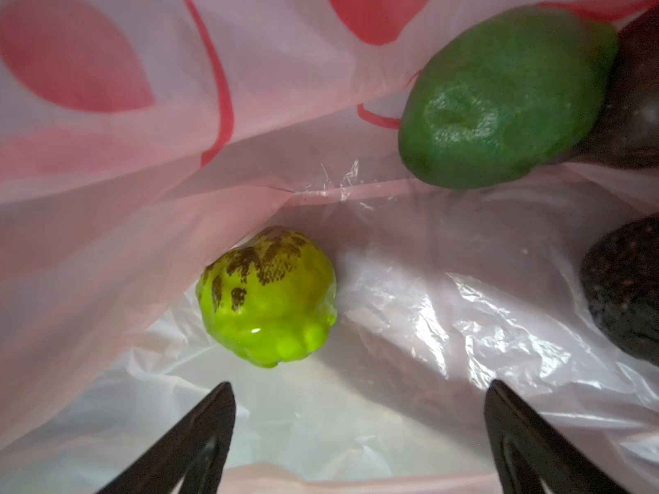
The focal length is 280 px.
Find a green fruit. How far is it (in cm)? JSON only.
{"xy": [505, 100], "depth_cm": 10.8}
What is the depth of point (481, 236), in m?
0.163
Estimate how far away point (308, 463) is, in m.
0.213
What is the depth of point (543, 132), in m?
0.112
